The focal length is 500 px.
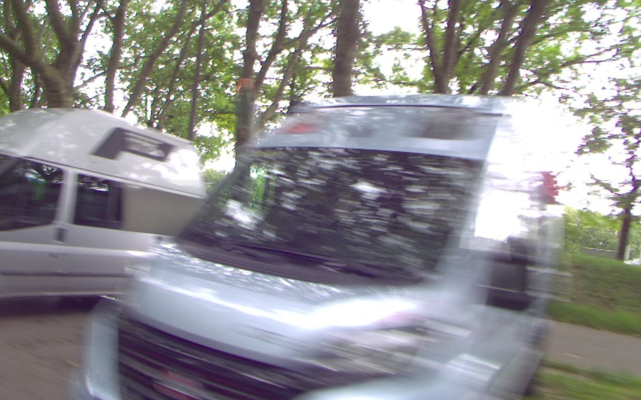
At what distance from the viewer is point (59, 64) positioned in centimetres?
1063

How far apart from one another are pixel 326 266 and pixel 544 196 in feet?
11.1

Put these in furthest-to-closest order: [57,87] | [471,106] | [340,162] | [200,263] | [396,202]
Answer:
1. [57,87]
2. [396,202]
3. [471,106]
4. [340,162]
5. [200,263]

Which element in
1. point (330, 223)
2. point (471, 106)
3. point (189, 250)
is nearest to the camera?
point (189, 250)

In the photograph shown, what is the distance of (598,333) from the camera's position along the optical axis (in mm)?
10346

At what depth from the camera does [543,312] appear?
242 cm

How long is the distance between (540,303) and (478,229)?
0.43 m

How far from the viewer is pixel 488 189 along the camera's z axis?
270 cm

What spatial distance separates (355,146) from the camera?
3233mm

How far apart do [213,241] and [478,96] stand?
2.10m

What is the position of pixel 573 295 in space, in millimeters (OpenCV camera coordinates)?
(6980, 2549, 14235)

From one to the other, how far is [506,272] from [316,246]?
1008 mm

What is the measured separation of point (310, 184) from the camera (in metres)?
4.65

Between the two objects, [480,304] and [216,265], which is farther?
[216,265]

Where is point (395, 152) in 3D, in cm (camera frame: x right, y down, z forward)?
(45, -28, 307)

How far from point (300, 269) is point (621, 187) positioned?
22.9 metres

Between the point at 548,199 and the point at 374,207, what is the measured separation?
187cm

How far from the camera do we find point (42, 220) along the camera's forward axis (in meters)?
5.68

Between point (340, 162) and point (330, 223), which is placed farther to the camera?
point (330, 223)

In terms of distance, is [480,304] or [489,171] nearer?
[480,304]

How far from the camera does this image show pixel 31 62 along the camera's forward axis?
10034 mm

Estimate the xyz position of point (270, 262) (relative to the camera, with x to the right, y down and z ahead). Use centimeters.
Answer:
(-26, 31, 256)

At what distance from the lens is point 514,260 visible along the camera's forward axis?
2.46 metres
